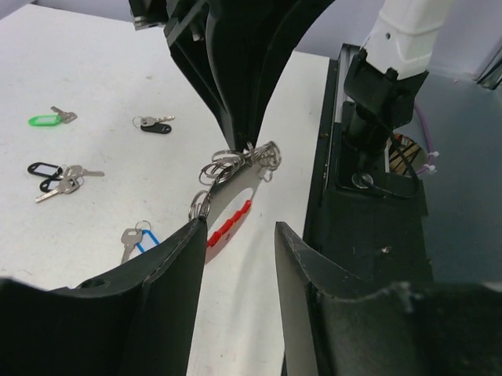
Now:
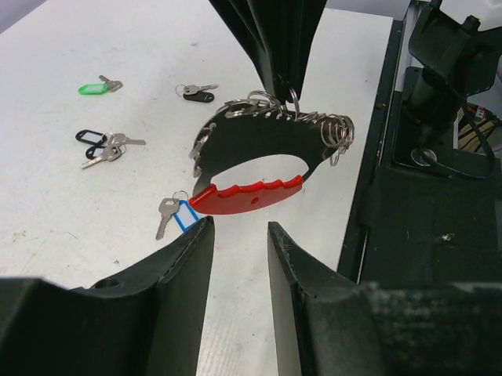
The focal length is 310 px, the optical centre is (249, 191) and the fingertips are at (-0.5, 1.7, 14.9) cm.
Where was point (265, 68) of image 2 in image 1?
[227, 127]
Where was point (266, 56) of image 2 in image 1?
[228, 119]
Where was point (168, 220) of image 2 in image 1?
[131, 250]
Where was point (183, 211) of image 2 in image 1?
[147, 241]
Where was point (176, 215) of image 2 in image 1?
[140, 245]
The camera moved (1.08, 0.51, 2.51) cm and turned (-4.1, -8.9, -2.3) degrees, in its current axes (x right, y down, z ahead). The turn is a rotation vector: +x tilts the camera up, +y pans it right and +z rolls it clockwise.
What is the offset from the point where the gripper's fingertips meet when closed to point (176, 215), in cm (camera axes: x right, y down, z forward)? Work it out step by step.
Match in image 1: (140, 245)
Lens distortion: small, but the parallax is too slight for a reliable depth
Estimated depth ≈ 35.3 cm
Right of the camera = (x − centre x) × depth ÷ focal length = (176 − 249) × 35.3 ÷ 310 = -8.3 cm
Down from the camera = (y − centre y) × depth ÷ focal length = (215 − 191) × 35.3 ÷ 310 = 2.7 cm
Offset = (right, down, depth) − fingertips = (-8.3, 2.7, 35.3) − (-0.5, 1.7, 14.9) = (-7.8, 1.0, 20.4) cm
Between the fingers? no
